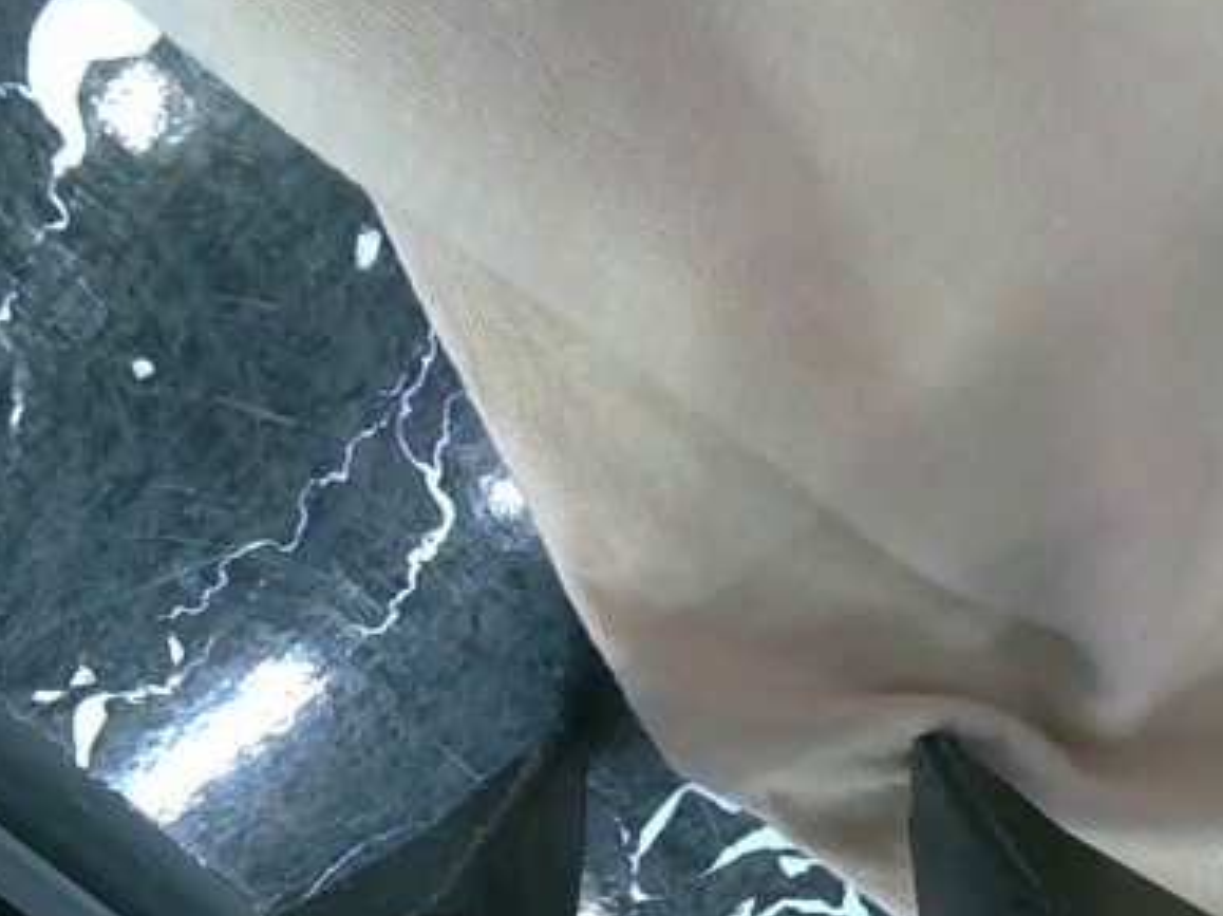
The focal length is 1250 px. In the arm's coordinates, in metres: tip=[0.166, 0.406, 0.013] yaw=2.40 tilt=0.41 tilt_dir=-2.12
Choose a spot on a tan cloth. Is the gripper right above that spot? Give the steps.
Tan cloth: at (1116, 305)
Going straight down, the gripper lands at: (739, 764)
Offset right in the image ≈ 0.038 m
Offset up in the image ≈ 0.055 m
Image right, in the arm's axes = (cos(yaw), sin(yaw)) = (cos(2.40), sin(2.40)) = (-0.737, 0.675)
Image up, in the arm's axes = (-sin(yaw), cos(yaw)) = (-0.675, -0.737)
Move = offset right × image right + offset up × image up = 0.038 × (-0.737, 0.675) + 0.055 × (-0.675, -0.737) = (-0.065, -0.015) m
New position = tip + move = (0.166, 0.406) + (-0.065, -0.015) = (0.101, 0.391) m
Length of the move = √((-0.065)² + (-0.015)²) = 0.067 m
Lined up (within 0.02 m)? 0.067 ≥ 0.02, so no
